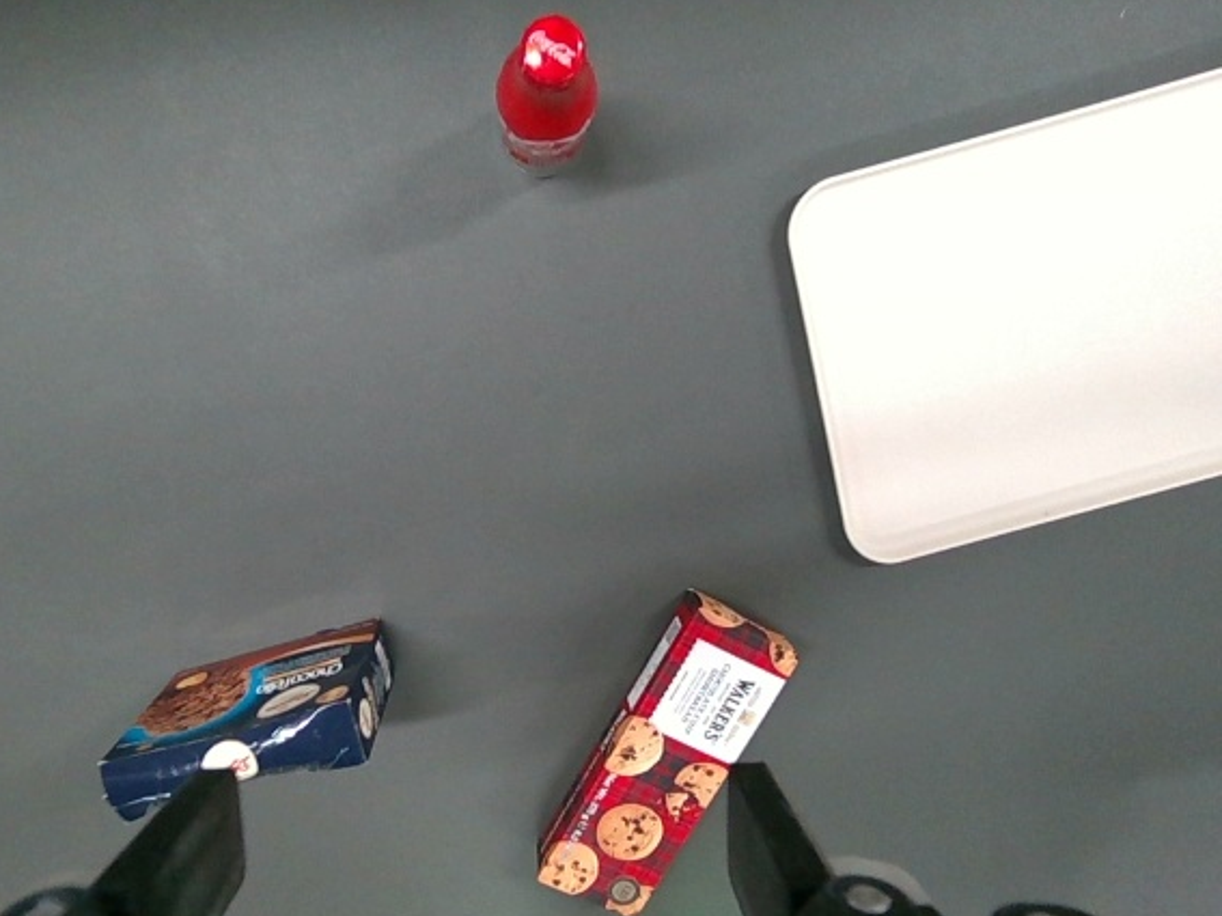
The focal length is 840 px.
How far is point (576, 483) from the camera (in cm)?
58.0
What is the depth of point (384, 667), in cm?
58.1
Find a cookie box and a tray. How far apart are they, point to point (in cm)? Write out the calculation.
Cookie box: pixel (716, 671), depth ≈ 56.2 cm
Tray: pixel (1009, 287), depth ≈ 55.5 cm
Offset across the image ≈ 32.2 cm
Depth offset = 56.2 - 55.5 = 0.7 cm
Distance = √(offset across the image² + depth offset²) = √(32.2² + 0.7²) = 32.2 cm
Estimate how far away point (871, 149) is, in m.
0.534
